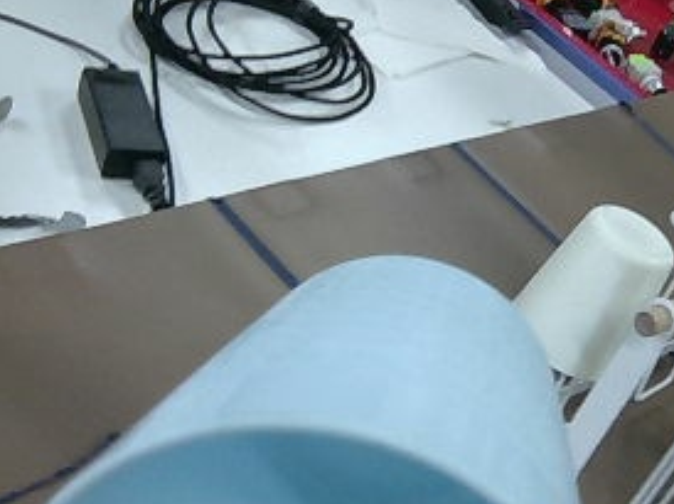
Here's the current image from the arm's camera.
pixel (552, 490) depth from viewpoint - 15cm
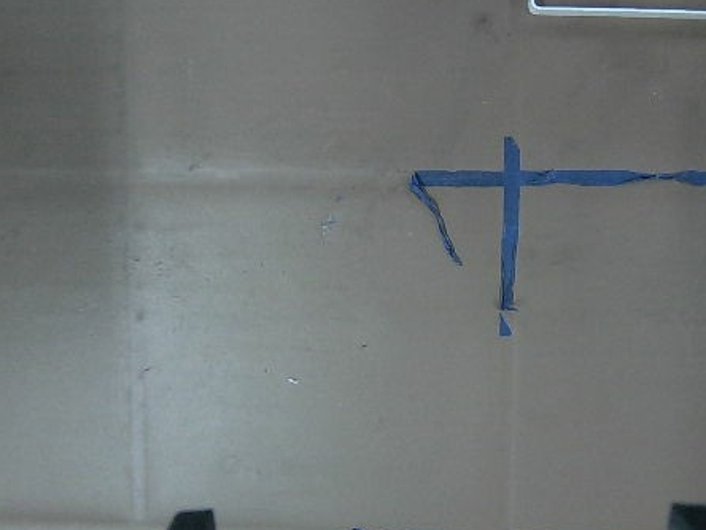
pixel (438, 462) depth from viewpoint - 49cm
